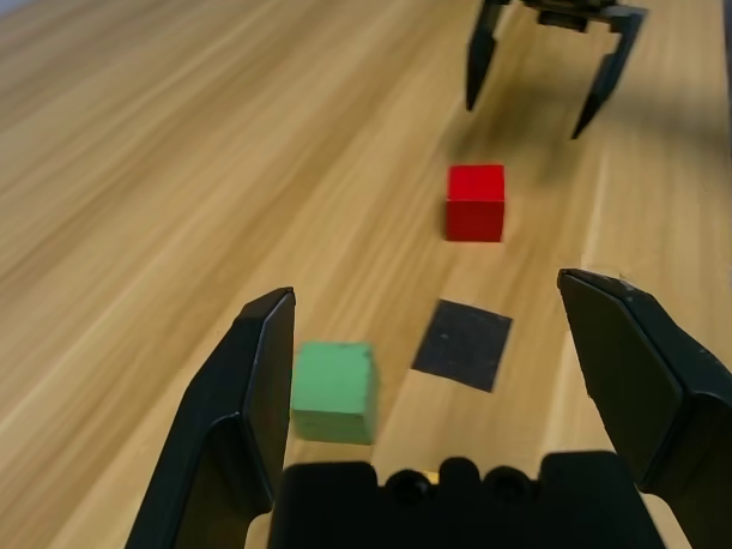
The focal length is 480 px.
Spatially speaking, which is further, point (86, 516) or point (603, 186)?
point (603, 186)

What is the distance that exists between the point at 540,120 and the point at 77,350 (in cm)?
41.9

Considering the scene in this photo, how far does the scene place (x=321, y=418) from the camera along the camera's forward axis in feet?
0.782

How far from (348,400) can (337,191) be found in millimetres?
216

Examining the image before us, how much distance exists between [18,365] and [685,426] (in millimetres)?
373

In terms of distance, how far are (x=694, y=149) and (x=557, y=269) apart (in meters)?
0.179

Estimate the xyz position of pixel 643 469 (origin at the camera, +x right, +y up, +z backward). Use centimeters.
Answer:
(5.0, -3.5, -8.5)

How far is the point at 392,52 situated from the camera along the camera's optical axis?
0.552 metres

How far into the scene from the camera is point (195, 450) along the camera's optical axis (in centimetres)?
7.1

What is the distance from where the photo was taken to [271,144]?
0.457 m

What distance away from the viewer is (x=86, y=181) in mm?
440

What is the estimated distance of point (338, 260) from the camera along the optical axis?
1.151 feet

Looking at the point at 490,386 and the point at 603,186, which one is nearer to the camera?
the point at 490,386

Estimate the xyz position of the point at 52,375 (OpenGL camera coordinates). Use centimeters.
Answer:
(-20.5, -6.6, -30.9)

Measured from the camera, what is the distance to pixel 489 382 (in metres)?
0.270

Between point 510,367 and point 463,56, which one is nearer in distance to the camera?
point 510,367

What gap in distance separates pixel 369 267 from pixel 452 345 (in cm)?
8.7

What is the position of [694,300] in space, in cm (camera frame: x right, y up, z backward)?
(20.3, -1.6, -28.9)

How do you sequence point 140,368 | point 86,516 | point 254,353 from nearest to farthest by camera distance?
1. point 254,353
2. point 86,516
3. point 140,368

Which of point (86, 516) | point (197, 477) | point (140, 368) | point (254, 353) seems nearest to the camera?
point (197, 477)

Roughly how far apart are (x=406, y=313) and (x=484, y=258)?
0.072 meters

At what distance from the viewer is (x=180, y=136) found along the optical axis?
0.477 meters

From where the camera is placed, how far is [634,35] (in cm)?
28.9
